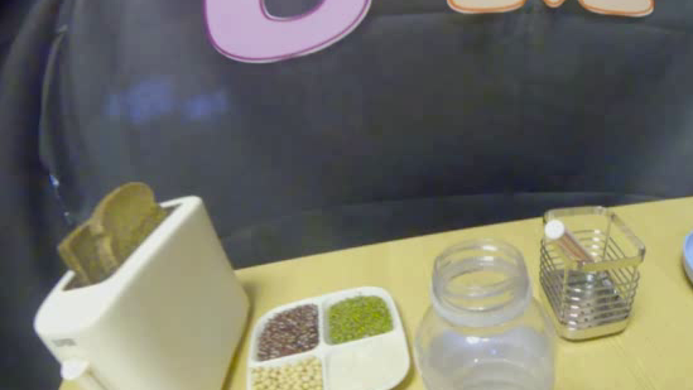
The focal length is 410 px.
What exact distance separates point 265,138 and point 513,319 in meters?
0.582

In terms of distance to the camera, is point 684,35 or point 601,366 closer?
point 601,366

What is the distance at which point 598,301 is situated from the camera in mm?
301

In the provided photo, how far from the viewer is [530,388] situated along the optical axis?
5.75 inches

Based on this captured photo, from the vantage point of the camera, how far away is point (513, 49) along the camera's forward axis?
58.1 cm

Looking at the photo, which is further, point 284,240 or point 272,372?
point 284,240

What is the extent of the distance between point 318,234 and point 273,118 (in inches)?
9.51

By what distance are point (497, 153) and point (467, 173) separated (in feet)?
0.206

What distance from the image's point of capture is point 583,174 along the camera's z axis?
0.636 meters

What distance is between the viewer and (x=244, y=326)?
44.4 centimetres

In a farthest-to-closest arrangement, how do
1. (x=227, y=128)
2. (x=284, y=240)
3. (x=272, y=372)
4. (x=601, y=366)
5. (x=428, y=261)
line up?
(x=284, y=240) → (x=227, y=128) → (x=428, y=261) → (x=272, y=372) → (x=601, y=366)

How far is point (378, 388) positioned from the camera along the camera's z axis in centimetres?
31.1

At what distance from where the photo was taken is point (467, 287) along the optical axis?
0.155m

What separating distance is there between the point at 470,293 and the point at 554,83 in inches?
22.78

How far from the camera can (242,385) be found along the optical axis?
37.5 cm

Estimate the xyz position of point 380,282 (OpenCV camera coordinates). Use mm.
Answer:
(39, 115, 477)

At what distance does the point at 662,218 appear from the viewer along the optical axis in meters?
0.488

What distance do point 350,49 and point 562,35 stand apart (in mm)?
328

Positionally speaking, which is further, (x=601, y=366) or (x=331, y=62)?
(x=331, y=62)

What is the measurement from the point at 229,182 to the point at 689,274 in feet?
2.283

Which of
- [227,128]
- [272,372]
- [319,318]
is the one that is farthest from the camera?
[227,128]

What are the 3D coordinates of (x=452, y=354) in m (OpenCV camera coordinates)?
(0.041, 0.074, 0.154)

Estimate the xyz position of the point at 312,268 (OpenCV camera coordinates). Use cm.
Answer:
(-4.7, 10.5, 54.3)
